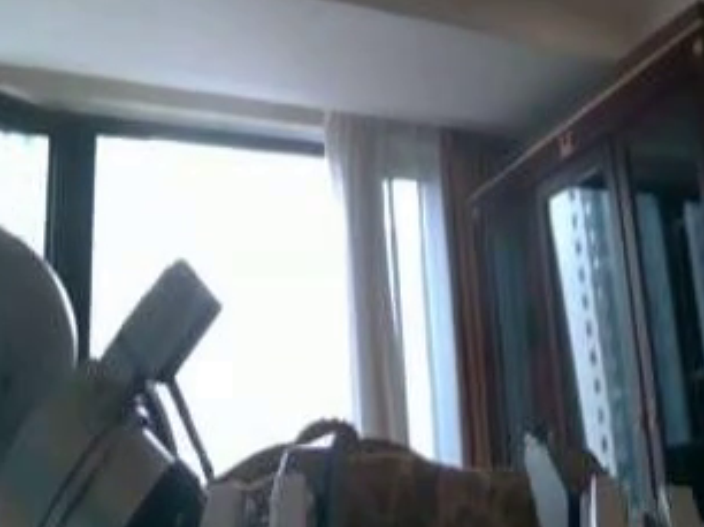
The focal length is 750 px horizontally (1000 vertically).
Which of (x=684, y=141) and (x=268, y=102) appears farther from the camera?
(x=268, y=102)

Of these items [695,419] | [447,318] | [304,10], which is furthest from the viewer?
[447,318]

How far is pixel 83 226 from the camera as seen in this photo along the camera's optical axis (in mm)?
3226

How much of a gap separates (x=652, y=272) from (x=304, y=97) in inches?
63.47

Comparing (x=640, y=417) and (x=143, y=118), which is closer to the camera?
(x=640, y=417)

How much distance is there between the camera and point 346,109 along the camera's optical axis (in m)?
3.541

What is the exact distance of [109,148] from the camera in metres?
3.330

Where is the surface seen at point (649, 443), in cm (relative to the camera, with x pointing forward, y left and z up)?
(255.1, -103.9, -46.4)

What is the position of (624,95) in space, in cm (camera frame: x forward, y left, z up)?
(268.4, -101.1, 46.9)

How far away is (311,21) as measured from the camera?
9.218 ft

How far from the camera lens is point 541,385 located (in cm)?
314.1

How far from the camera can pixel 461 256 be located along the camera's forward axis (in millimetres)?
3747

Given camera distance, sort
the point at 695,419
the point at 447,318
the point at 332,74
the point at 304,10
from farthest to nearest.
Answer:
the point at 447,318 > the point at 332,74 > the point at 304,10 > the point at 695,419

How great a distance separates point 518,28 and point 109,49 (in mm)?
1644

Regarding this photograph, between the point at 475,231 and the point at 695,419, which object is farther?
the point at 475,231

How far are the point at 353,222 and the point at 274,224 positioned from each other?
37.2 centimetres

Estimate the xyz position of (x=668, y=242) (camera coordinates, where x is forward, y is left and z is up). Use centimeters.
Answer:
(251.9, -109.8, 5.7)

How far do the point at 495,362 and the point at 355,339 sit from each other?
0.665 m

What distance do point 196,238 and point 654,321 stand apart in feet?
6.394

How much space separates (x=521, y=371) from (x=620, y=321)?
0.662 metres

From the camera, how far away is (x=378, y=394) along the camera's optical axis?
11.373ft

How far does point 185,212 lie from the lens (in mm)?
3407

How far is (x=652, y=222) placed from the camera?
2.578 m
